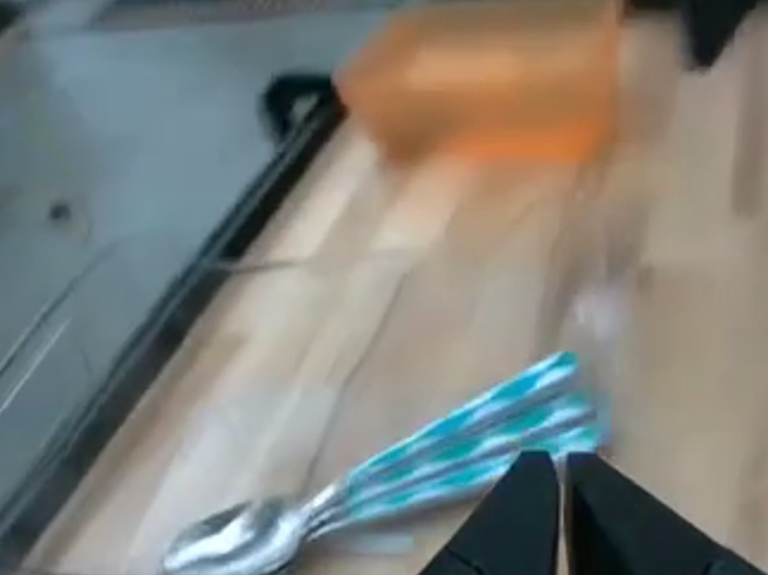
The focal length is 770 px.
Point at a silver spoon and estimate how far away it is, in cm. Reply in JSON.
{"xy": [438, 469], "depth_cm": 34.9}
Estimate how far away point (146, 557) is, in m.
0.372
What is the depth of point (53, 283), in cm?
222.0
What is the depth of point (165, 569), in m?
0.332
